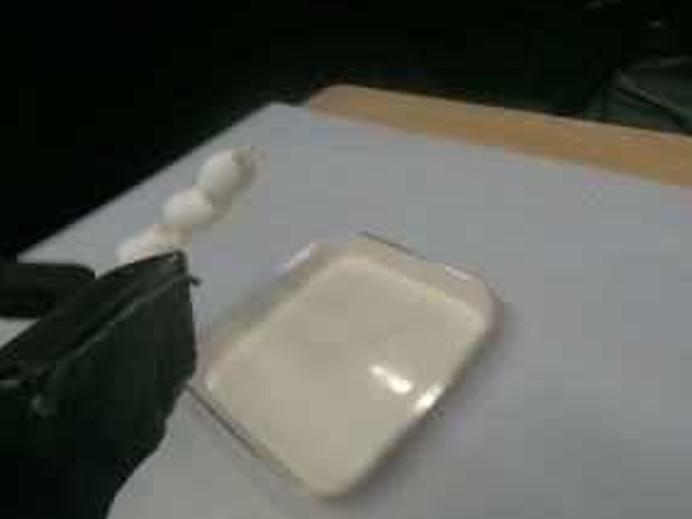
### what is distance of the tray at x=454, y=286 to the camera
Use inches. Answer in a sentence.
Measured from the camera, the tray at x=454, y=286 is 12.7 inches away.

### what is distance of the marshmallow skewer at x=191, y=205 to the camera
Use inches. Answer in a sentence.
Measured from the camera, the marshmallow skewer at x=191, y=205 is 9.2 inches away.

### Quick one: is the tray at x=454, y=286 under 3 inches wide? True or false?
False

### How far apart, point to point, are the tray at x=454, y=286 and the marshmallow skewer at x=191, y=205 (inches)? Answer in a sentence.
A straight line from the tray at x=454, y=286 to the marshmallow skewer at x=191, y=205 would be 6.3 inches long.

